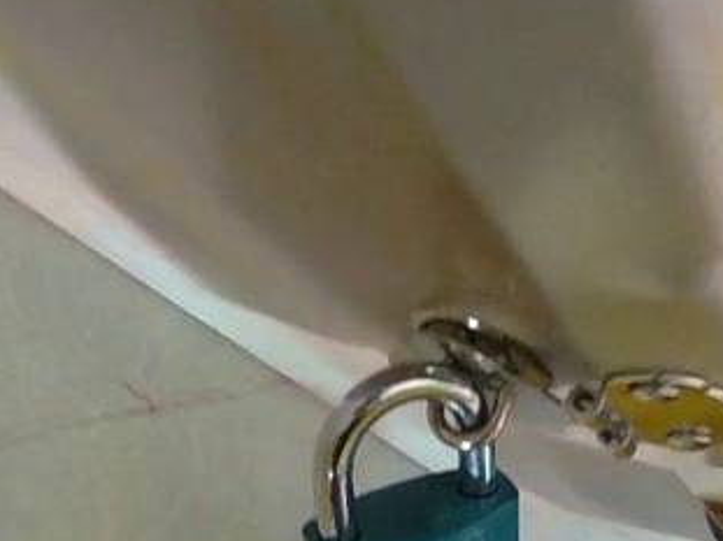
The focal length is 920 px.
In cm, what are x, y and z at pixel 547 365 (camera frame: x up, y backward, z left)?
(-1.0, -9.2, -1.9)

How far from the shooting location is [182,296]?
5.23 inches

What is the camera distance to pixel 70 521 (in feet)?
0.410

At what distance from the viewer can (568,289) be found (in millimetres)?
73

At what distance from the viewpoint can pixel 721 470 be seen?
0.110m

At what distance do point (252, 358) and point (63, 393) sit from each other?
0.119ft

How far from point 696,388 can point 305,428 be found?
96 millimetres

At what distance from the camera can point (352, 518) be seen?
0.320 feet

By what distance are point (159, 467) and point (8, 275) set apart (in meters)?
0.040

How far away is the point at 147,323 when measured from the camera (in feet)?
0.437

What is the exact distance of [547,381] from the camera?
0.096m

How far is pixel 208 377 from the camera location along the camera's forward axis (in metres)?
0.144

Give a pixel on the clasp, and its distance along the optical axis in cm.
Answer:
[482, 342], 9.3 cm

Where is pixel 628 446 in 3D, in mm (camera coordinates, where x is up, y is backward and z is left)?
(-19, -96, -29)
